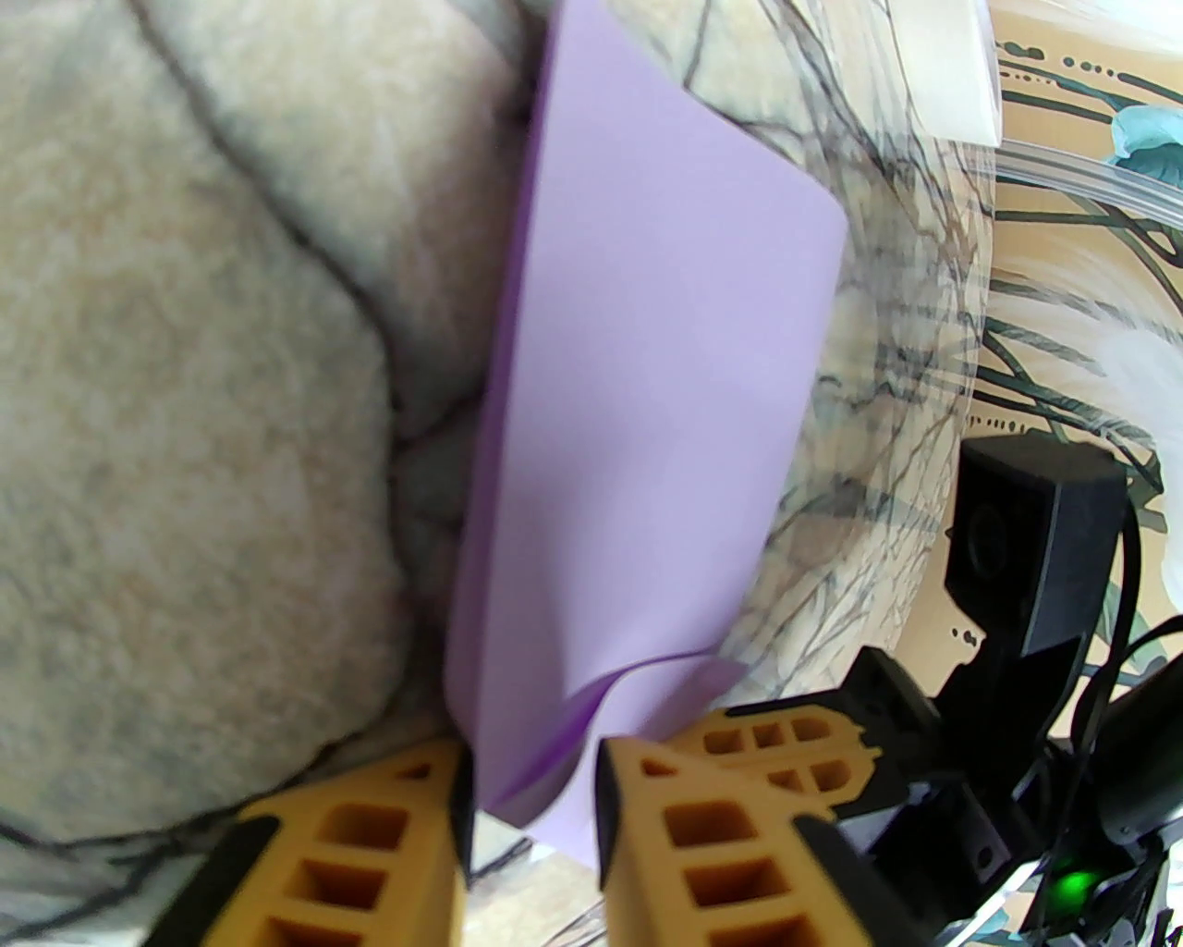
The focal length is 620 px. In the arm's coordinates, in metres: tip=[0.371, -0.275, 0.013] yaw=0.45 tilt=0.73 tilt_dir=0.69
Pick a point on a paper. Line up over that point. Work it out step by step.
Paper: pixel (676, 258)
Spot straight below the gripper: (503, 740)
Gap right in the picture: about 0.034 m
Gap up in the picture: about 0.073 m
Picture right, in the arm's axes = (cos(yaw), sin(yaw)) = (cos(0.45), sin(0.45)) = (0.900, 0.435)
Picture up, in the arm's axes = (-sin(yaw), cos(yaw)) = (-0.435, 0.900)
Move = gap right * picture right + gap up * picture up = 0.034 * (0.900, 0.435) + 0.073 * (-0.435, 0.900) = (-0.001, 0.080) m
Goal = tip + move = (0.371, -0.275) + (-0.001, 0.080) = (0.370, -0.195) m
Length of the move = sqrt((-0.001)^2 + 0.080^2) = 0.080 m
Lined up to begin with (within 0.02 m)? 0.080 >= 0.02, so no
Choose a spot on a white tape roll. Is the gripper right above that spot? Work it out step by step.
White tape roll: pixel (946, 37)
Spot straight below the gripper: (503, 740)
Gap right in the picture: about 0.183 m
Gap up in the picture: about 0.177 m
Picture right, in the arm's axes = (cos(yaw), sin(yaw)) = (cos(0.45), sin(0.45)) = (0.900, 0.435)
Picture up, in the arm's axes = (-sin(yaw), cos(yaw)) = (-0.435, 0.900)
Move = gap right * picture right + gap up * picture up = 0.183 * (0.900, 0.435) + 0.177 * (-0.435, 0.900) = (0.088, 0.239) m
Goal = tip + move = (0.371, -0.275) + (0.088, 0.239) = (0.459, -0.036) m
Length of the move = sqrt(0.088^2 + 0.239^2) = 0.255 m
Lined up (within 0.02 m)? 0.255 >= 0.02, so no
